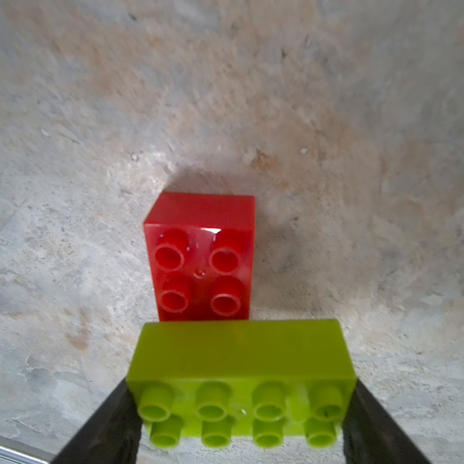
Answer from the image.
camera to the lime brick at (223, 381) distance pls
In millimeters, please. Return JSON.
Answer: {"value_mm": 77}
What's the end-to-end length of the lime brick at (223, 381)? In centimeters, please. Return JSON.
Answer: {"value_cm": 6.2}
